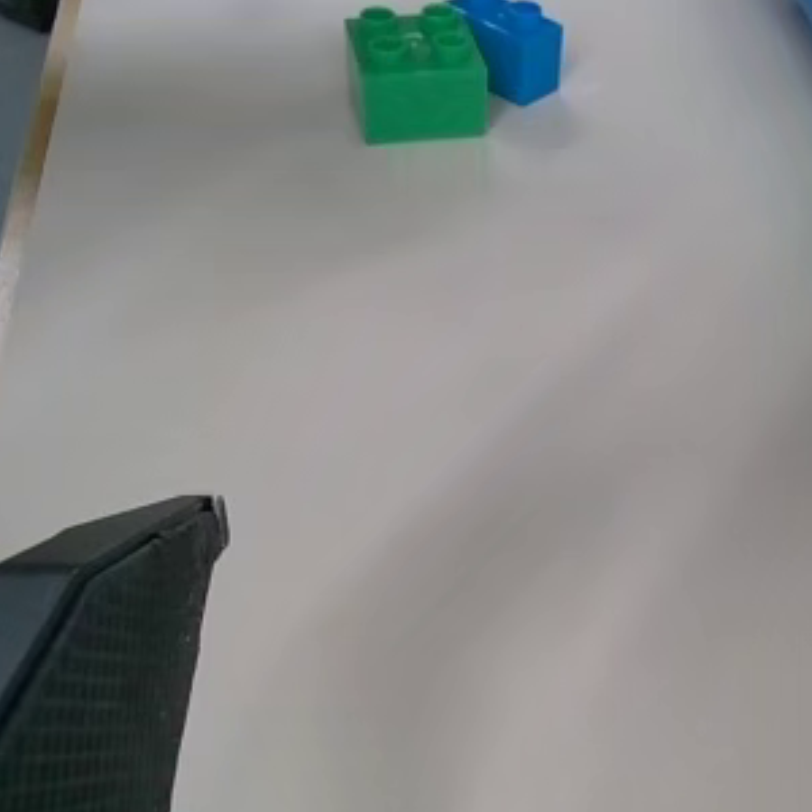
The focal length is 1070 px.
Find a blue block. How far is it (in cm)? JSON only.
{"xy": [515, 33], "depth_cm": 27.7}
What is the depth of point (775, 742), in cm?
16.5
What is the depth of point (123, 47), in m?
0.289
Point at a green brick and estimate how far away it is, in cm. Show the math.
Location: (418, 74)
Edge pixels: (353, 77), (485, 67)
Size in pixels = √((485 - 353)² + (77 - 67)²) = 132 px
Actual size ≈ 3.2 cm
Distance from the camera = focal length · actual size / size in pixels = 1070 · 3.2 / 132 = 25.9 cm
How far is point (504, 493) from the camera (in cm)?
19.6
